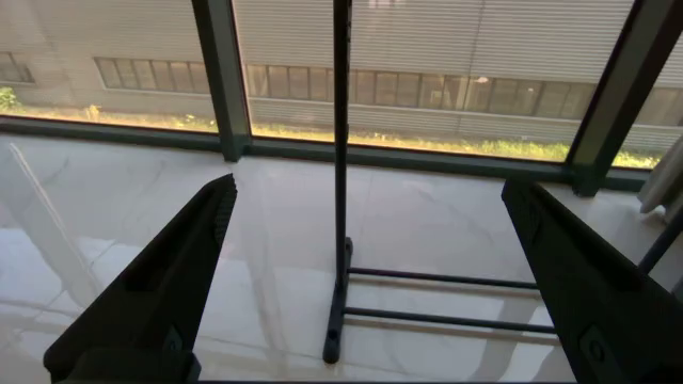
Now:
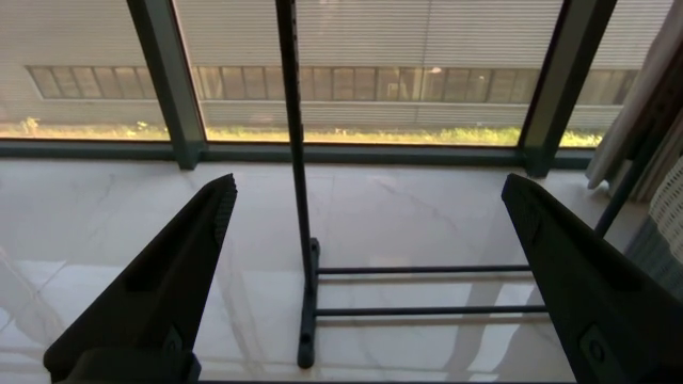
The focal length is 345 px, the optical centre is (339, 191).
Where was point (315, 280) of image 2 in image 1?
[346, 278]
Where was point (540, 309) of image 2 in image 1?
hidden
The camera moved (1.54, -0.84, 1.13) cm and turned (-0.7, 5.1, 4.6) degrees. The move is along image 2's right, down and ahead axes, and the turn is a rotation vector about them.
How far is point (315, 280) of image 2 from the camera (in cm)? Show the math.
Match in image 1: (346, 278)
Lens distortion: small
With the camera's turn undone = (346, 278) rotated by (0.7, -5.1, -4.6) degrees = (322, 274)
Disparity in x = 322 - 315 = 7 px, too small to triangulate
Depth ≈ 86.6 cm
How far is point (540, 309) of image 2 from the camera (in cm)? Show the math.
Match in image 1: hidden, so can't triangulate
Depth ≈ 81.2 cm
